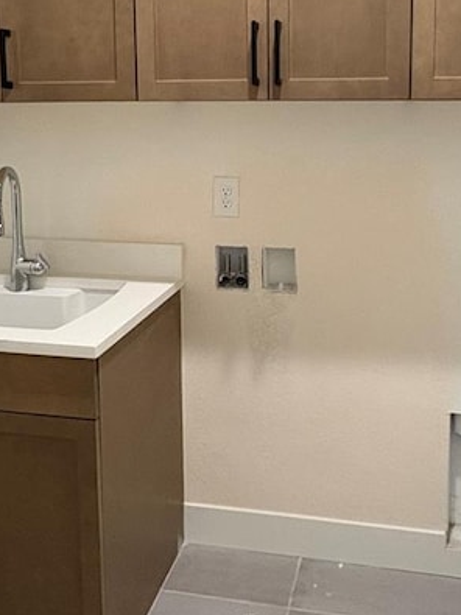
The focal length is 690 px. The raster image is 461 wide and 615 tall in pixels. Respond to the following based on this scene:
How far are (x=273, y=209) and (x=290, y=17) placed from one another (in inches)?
24.6

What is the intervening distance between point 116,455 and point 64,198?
2.81 feet

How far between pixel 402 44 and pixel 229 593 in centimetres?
161

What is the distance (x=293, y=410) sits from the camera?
7.32 ft

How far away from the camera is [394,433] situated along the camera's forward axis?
85.5 inches

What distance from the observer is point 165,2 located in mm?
1652

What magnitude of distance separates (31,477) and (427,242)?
3.96 feet

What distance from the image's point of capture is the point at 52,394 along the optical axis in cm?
168

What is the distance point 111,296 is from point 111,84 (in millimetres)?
631

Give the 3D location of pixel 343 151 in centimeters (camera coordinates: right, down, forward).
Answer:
(33, -46, 196)

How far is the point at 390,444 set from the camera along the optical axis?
2181 mm

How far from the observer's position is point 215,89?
5.51ft

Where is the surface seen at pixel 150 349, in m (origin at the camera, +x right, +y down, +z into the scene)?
(-0.22, 0.10, 1.99)

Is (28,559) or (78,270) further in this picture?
(78,270)

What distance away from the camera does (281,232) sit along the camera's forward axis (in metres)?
2.08

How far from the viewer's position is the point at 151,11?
1662mm

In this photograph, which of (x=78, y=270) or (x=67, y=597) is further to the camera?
(x=78, y=270)

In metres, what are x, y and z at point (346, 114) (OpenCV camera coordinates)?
(0.34, -0.56, 1.93)

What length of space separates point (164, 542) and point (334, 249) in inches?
39.4

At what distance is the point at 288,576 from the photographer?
7.38 feet
